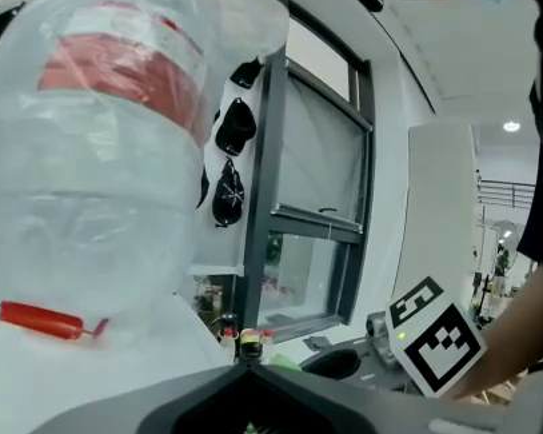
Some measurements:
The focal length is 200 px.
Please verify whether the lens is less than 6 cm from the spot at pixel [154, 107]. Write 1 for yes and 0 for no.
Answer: 0
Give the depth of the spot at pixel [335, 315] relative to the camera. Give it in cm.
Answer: Around 132.8 cm
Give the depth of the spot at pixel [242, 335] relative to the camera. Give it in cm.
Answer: Around 72.7 cm
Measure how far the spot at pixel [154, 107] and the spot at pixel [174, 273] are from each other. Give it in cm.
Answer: Around 14.3 cm
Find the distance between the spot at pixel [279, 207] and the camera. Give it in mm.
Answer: Around 912 mm
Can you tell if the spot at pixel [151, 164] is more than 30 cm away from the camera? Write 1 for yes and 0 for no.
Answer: 0
